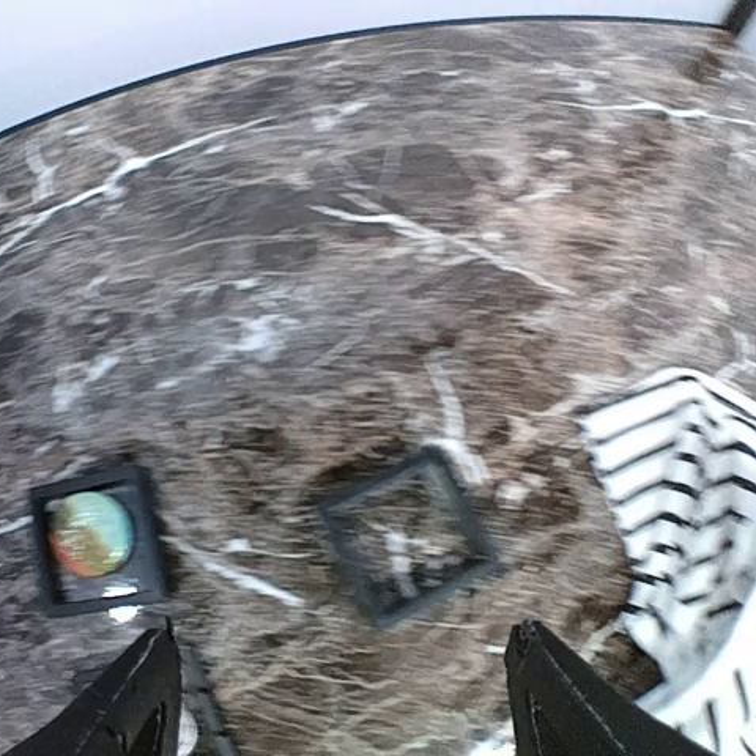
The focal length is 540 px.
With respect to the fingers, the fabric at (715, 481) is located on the right.
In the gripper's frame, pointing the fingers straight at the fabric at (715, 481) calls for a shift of 0.225 metres right and 0.071 metres down.
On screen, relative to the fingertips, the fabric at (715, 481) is higher.
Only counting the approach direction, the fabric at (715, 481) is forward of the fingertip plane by 0.144 metres.
